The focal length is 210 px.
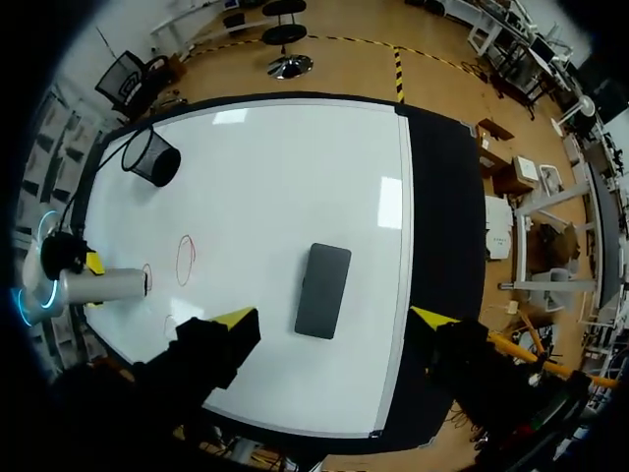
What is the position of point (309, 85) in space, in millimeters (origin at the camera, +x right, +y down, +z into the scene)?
(-146, -1110, 1224)

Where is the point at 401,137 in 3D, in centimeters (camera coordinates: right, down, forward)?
(11.9, -16.3, 29.8)

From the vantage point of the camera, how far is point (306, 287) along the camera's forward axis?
23.3cm

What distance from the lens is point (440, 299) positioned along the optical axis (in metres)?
0.263

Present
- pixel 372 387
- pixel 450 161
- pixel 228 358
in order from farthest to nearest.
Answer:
pixel 450 161 > pixel 372 387 > pixel 228 358

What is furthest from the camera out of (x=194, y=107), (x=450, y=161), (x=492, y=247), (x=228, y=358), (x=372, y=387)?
(x=492, y=247)

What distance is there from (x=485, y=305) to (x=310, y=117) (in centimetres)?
138.2

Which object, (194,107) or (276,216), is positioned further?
(194,107)

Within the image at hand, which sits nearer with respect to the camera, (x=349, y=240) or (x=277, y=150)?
(x=349, y=240)

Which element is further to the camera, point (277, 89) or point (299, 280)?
point (277, 89)

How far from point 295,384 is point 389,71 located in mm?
1937

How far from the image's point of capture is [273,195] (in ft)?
0.935

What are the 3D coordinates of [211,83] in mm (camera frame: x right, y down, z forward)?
(-1070, -1397, 1272)

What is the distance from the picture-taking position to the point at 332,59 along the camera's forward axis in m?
1.270

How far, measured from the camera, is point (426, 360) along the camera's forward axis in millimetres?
74

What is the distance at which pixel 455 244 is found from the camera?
0.900ft

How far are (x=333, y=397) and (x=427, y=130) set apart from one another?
466 millimetres

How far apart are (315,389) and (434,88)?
196.5 centimetres

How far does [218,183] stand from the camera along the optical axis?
0.289m

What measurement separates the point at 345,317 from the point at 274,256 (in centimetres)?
12.6

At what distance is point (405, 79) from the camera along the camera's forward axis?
1.227 m

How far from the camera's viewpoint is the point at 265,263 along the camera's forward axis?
272 millimetres

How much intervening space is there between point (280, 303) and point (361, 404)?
20.7 centimetres
